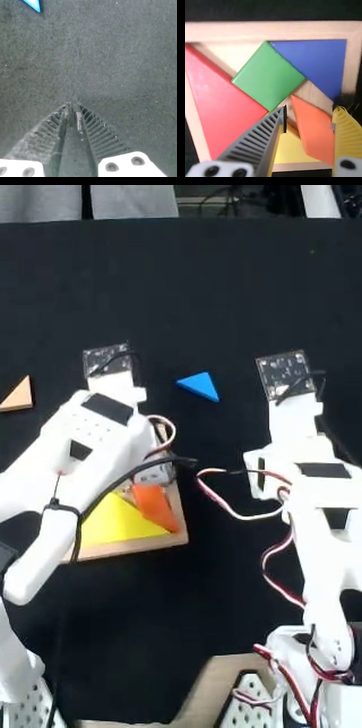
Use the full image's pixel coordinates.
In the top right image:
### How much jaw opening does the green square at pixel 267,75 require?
3.5cm

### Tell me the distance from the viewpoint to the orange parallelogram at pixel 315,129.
13.0cm

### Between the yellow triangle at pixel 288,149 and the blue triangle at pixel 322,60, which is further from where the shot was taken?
the yellow triangle

